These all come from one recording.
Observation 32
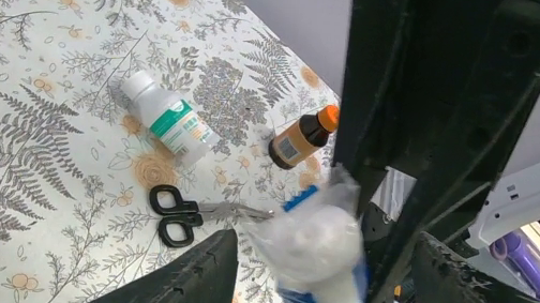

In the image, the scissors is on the left.
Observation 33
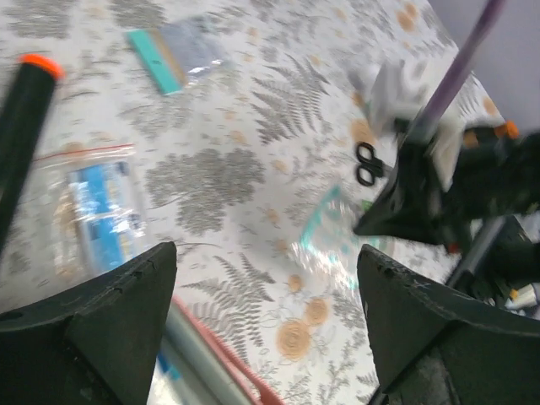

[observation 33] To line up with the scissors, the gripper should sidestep right.
